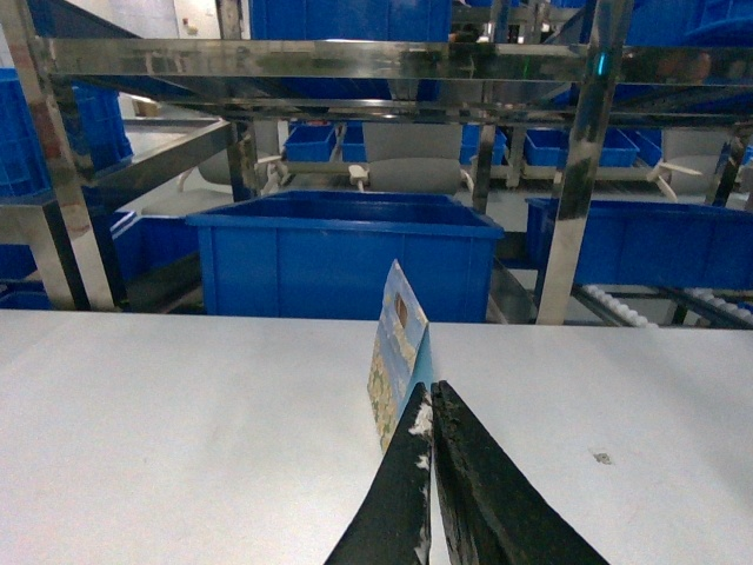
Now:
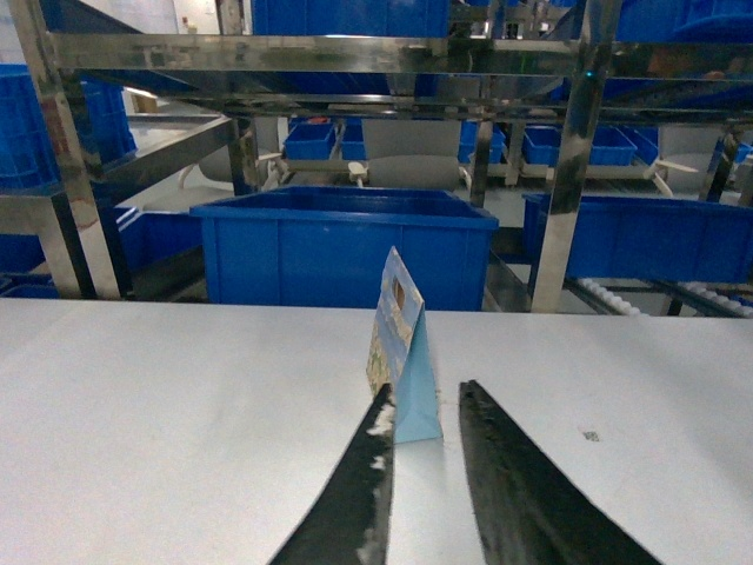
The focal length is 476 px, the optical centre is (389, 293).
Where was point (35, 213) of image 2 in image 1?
[26, 222]
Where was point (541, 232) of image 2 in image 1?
[547, 240]
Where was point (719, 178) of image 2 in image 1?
[726, 182]
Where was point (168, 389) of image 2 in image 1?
[162, 406]
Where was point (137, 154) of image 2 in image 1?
[133, 160]
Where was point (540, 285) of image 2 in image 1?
[547, 296]
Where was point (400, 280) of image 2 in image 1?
[403, 297]
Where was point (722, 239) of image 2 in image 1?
[730, 245]
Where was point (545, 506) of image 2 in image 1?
on the gripper
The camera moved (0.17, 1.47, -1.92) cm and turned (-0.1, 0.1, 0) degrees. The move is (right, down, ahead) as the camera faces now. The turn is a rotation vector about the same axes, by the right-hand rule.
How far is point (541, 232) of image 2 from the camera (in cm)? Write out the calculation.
Same point in image 1: (547, 240)
Lens distortion: small
With the camera's turn undone = (547, 240) rotated by (0.1, -0.1, 0) degrees = (546, 239)
Shift in y = 239 - 232 = 7 px, too small to triangulate
Estimated depth ≈ 64.6 cm
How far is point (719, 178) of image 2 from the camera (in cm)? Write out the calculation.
Same point in image 1: (726, 182)
Lens distortion: small
With the camera's turn undone = (726, 182) rotated by (0.1, -0.1, 0) degrees = (725, 181)
Shift in x = 725 - 719 = 6 px, too small to triangulate
Estimated depth ≈ 123.3 cm
